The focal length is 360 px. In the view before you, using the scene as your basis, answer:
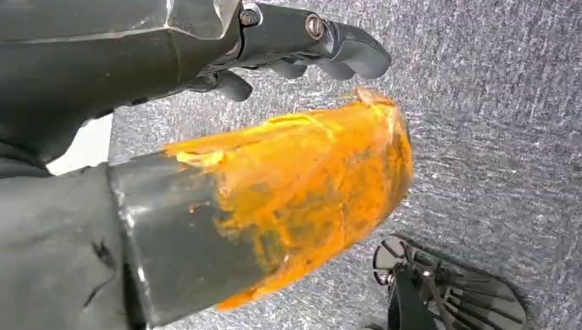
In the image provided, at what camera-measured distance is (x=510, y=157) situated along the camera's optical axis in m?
0.513

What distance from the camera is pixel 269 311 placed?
0.838m

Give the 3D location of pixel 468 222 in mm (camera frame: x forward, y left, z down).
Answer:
(552, -277, 90)

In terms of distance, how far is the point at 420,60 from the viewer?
1.935 ft

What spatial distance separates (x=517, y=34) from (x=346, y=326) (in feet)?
1.912

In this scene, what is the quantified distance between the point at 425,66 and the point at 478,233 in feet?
0.910

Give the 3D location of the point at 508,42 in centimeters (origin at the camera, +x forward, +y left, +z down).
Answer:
(50.9, -31.3, -17.6)

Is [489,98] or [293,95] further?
[293,95]

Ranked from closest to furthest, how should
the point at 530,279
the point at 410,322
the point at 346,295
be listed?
the point at 410,322 → the point at 530,279 → the point at 346,295

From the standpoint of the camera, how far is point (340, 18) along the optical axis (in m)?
0.682

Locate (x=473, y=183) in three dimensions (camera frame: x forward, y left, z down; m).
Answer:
(0.545, -0.281, 0.028)

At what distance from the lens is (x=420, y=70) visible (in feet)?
1.936

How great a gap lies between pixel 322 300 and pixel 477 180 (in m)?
0.391

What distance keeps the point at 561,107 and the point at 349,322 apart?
0.513 m

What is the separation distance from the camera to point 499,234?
0.525 m

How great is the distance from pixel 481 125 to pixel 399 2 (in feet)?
0.822

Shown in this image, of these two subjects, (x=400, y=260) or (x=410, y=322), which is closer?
(x=410, y=322)

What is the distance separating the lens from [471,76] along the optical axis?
54.2 cm

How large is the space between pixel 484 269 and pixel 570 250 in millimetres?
116

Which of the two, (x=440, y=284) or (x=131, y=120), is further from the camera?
(x=131, y=120)

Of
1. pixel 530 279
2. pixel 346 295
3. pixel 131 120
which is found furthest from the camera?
pixel 131 120

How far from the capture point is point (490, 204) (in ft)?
1.745

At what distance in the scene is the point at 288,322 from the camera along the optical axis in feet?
2.637
